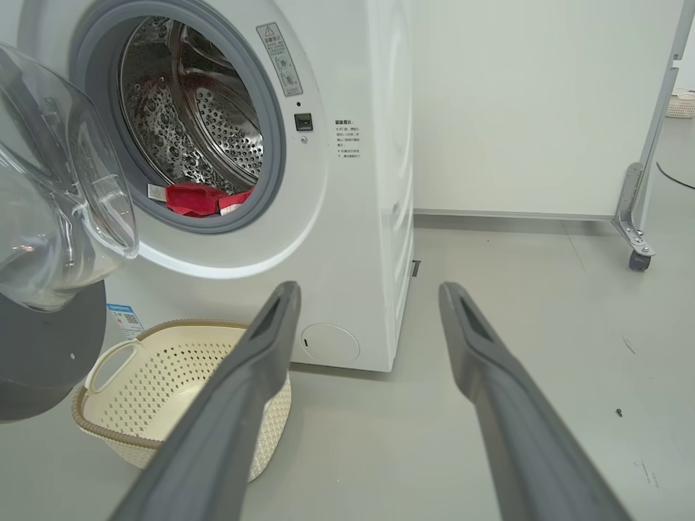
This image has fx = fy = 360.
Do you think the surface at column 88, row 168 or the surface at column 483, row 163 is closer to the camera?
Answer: surface at column 88, row 168
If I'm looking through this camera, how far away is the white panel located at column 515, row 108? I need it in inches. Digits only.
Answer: 37.8
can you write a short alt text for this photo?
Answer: a gripper reaches toward an open front-loading washing machine with a red cloth inside and a laundry basket in front.
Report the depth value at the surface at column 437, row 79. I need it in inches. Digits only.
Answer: 38.4
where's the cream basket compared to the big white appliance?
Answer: on the floor in front of it
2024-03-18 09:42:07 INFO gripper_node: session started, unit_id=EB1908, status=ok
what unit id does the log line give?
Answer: EB1908
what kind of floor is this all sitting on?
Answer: a smooth, light grey floor
